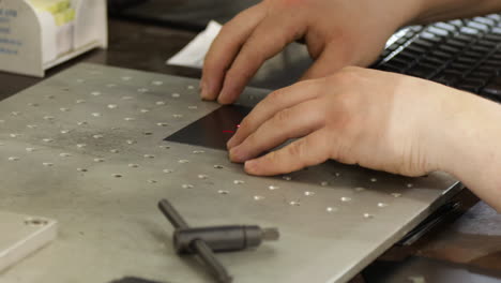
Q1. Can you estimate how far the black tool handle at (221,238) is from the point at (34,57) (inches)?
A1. That's roughly 15.3 in.

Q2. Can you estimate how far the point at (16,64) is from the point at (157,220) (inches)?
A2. That's roughly 13.4 in.

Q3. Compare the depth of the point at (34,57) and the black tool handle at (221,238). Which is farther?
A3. My answer is the point at (34,57).

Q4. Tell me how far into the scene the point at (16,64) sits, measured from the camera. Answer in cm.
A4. Depth: 107.2 cm.

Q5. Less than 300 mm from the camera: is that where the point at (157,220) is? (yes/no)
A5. No.

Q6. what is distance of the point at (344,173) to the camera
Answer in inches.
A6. The camera is 34.4 in from the point at (344,173).

